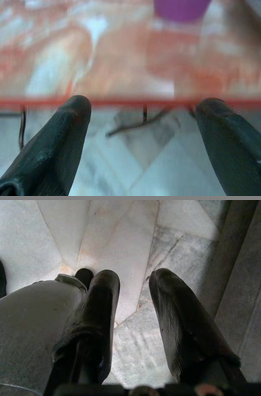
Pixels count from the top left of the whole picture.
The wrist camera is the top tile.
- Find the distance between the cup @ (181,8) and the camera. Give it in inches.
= 6.7
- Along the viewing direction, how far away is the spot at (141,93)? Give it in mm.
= 125
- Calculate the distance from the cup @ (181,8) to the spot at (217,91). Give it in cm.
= 10.1
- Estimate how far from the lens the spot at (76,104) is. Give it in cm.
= 8.7
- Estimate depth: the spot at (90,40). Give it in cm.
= 16.2
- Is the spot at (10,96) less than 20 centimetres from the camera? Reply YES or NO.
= YES.
